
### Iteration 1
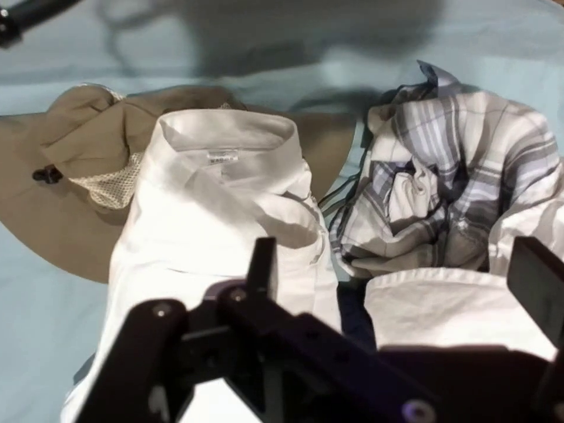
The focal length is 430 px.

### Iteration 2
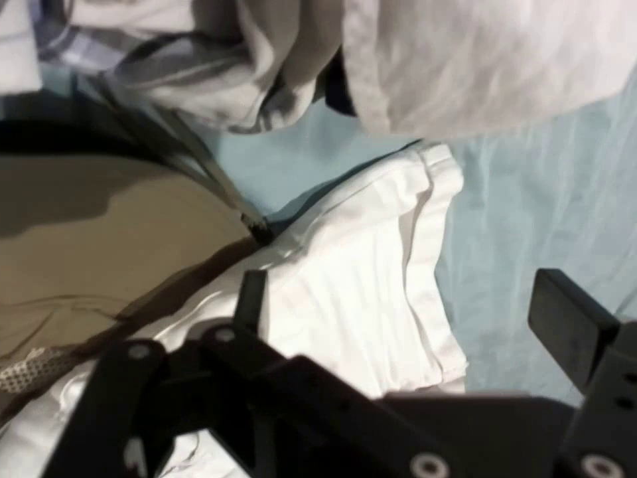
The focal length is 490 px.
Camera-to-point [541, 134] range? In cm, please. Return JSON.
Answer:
{"estimate_cm": 45.4}
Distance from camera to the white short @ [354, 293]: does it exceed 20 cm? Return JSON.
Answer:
{"estimate": true}
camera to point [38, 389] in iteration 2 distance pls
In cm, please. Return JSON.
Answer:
{"estimate_cm": 24.4}
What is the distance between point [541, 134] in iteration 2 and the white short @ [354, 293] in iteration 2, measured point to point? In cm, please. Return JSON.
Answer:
{"estimate_cm": 24.0}
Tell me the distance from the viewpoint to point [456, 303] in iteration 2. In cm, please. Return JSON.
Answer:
{"estimate_cm": 52.1}
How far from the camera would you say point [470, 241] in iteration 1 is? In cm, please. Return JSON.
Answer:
{"estimate_cm": 38.9}
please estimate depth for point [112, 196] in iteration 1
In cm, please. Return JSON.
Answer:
{"estimate_cm": 41.5}
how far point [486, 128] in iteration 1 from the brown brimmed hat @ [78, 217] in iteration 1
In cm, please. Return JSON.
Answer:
{"estimate_cm": 38.7}
